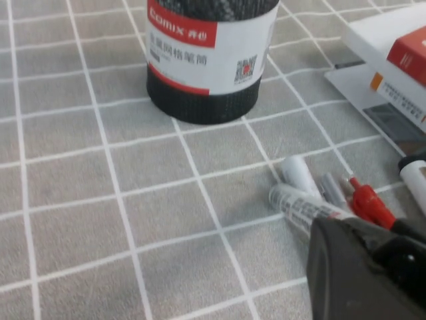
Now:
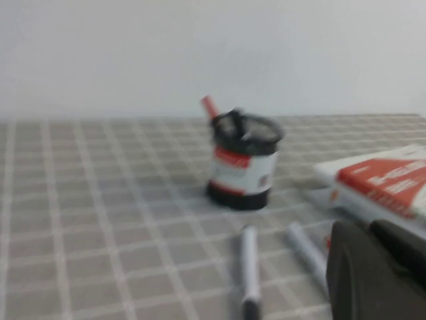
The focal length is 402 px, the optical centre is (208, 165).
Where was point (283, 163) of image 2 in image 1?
[291, 13]
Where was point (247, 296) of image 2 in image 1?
out of view
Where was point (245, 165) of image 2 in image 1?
[208, 43]
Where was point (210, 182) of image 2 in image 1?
[149, 66]
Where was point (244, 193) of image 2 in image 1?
[210, 94]
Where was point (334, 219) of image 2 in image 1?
[374, 133]
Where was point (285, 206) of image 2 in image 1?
[287, 107]
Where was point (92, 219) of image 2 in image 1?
out of view
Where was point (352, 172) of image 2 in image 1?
[420, 44]
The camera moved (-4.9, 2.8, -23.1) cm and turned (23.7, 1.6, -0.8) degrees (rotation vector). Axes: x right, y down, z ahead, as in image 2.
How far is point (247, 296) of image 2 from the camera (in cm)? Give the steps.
Match in image 1: out of view, so can't triangulate
Depth by eye ≈ 35.9 cm
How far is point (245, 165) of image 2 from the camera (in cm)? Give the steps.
Match in image 1: (208, 43)
Lens distortion: small
Without the rotation = (208, 43) rotated by (-23.7, -1.6, 0.8) degrees = (197, 213)
Shift in x = 197 - 245 = -48 px
Pixels from centre = 197 - 208 = -11 px
Depth = (focal length × move right - pixels from centre × move ahead) / shift = (402 × (-4.9) - (-11) × (-23.1)) / (-48) = (-1969.8 - 254.1) / (-48) = -2223.9 / (-48) = 46.3 cm
